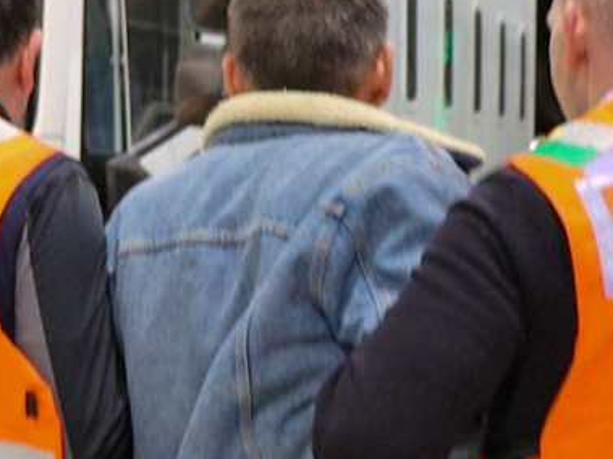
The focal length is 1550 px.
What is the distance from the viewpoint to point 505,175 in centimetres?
175

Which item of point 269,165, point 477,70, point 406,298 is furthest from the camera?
point 477,70

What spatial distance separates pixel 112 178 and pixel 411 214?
154cm

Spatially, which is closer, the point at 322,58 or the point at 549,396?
the point at 549,396

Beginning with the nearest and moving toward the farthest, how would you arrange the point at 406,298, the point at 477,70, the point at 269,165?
the point at 406,298 < the point at 269,165 < the point at 477,70

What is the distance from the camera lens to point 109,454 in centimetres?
213

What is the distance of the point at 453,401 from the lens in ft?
5.59

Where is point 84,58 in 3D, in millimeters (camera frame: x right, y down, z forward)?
(-554, -427, 3887)

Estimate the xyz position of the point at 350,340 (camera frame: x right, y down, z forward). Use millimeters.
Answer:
(56, 141, 1964)

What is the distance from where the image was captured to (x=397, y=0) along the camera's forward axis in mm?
6258

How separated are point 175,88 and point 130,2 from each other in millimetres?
288

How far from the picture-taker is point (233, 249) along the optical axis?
207 cm

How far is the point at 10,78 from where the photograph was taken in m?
2.37

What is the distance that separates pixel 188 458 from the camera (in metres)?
2.02

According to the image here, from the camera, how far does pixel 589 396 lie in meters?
1.72

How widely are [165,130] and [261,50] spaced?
78.1 inches

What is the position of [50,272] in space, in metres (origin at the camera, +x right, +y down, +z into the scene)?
(-0.35, 0.06, 2.13)

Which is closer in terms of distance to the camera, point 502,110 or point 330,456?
point 330,456

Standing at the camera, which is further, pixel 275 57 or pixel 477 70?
pixel 477 70

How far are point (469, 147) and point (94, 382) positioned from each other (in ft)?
2.08

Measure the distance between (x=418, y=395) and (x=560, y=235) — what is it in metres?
0.24

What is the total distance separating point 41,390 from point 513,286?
0.73 meters

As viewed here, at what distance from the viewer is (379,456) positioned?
1.72 meters
